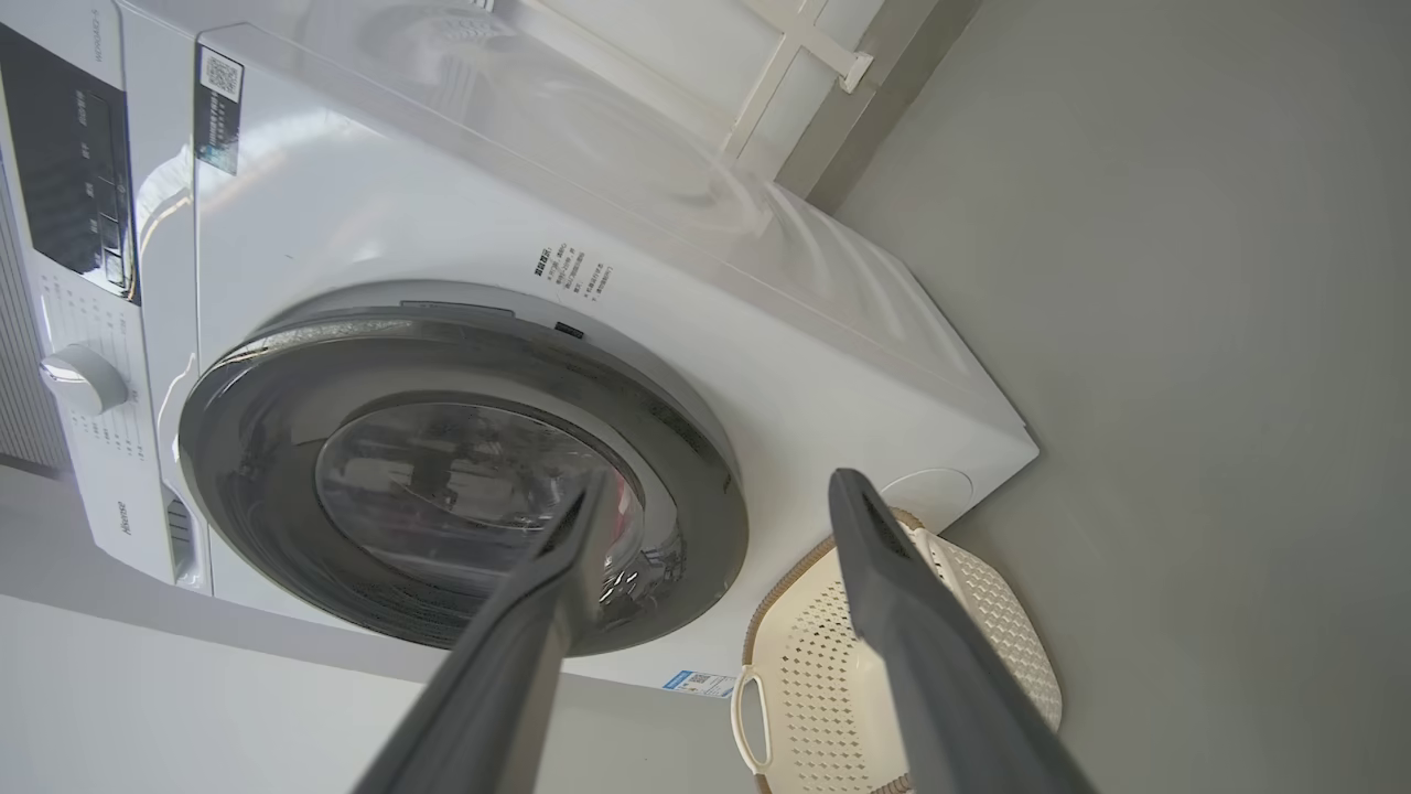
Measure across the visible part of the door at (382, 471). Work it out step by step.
Real size ~ 44.8 cm
Edges: (182, 460), (740, 492)
Apparent size = sqrt((740 - 182)**2 + (492 - 460)**2) = 559 px
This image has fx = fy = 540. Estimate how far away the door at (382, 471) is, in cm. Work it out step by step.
Distance = focal length * real size / apparent size = 540 * 44.8 / 559 = 43.3 cm
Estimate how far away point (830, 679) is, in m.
0.62
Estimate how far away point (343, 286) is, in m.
0.37
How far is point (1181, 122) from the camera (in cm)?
51.3
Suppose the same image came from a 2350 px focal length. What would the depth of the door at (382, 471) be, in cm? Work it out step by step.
Distance = focal length * real size / apparent size = 2350 * 44.8 / 559 = 188.3 cm
